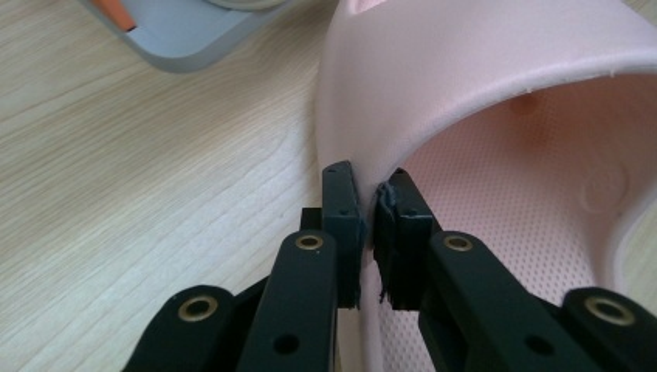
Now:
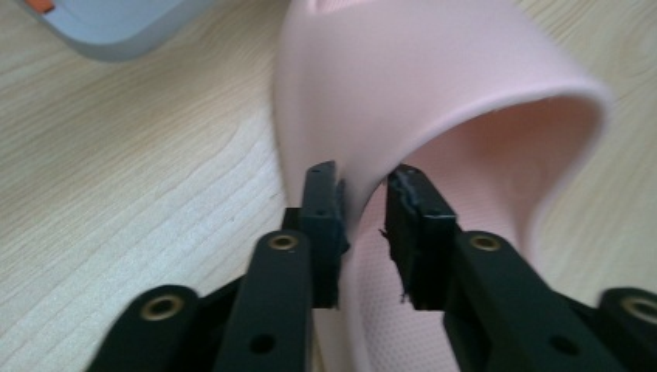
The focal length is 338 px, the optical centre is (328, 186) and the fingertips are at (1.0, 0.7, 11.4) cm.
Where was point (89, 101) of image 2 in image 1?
[159, 107]
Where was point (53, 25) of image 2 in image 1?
[133, 41]
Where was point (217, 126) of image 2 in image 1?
[269, 132]
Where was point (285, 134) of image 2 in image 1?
[322, 137]
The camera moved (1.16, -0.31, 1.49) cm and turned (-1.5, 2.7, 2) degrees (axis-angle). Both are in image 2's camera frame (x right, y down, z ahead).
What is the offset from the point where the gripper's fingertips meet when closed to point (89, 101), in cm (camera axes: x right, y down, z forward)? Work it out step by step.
Same point in image 1: (159, 107)
Lens distortion: small
Corrected for the turn = (159, 107) rotated by (1.5, -2.7, -2) degrees = (134, 102)
Parallax in x = 134 - 89 = 45 px
Pixels from centre = 134 - 328 = -194 px
Depth = (focal length * move right - pixels from centre * move ahead) / parallax = (338 * 1.16 - (-194) * 1.49) / 45 = (392.08 - (-289.06)) / 45 = 681.14 / 45 = 15.1 cm
Right of the camera = (x - centre x) * depth / focal length = (89 - 328) * 15.1 / 338 = -10.7 cm
Down from the camera = (y - centre y) * depth / focal length = (101 - 186) * 15.1 / 338 = -3.8 cm
From the fingertips = (right, down, depth) - fingertips = (-10.7, -3.8, 15.1) - (1.0, 0.7, 11.4) = (-11.7, -4.5, 3.7) cm
Would closing now pinch that exact spot? no
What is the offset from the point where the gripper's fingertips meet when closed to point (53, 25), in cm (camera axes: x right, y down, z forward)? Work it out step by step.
Same point in image 1: (133, 41)
Lens distortion: small
Corrected for the turn = (133, 41) rotated by (1.5, -2.7, -2) degrees = (103, 33)
Parallax in x = 103 - 53 = 50 px
Pixels from centre = 103 - 328 = -225 px
Depth = (focal length * move right - pixels from centre * move ahead) / parallax = (338 * 1.16 - (-225) * 1.49) / 50 = (392.08 - (-335.25)) / 50 = 727.33 / 50 = 14.5 cm
Right of the camera = (x - centre x) * depth / focal length = (53 - 328) * 14.5 / 338 = -11.8 cm
Down from the camera = (y - centre y) * depth / focal length = (25 - 186) * 14.5 / 338 = -6.9 cm
From the fingertips = (right, down, depth) - fingertips = (-11.8, -6.9, 14.5) - (1.0, 0.7, 11.4) = (-12.8, -7.6, 3.1) cm
Would closing now pinch that exact spot? no
